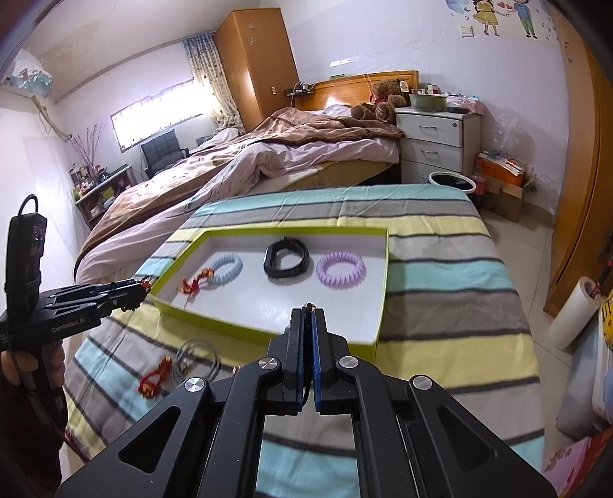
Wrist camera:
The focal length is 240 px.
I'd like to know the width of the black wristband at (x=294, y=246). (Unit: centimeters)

5.4 centimeters

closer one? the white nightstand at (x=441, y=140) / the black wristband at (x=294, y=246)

the black wristband

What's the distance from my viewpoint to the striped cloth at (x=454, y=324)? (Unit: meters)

0.177 meters

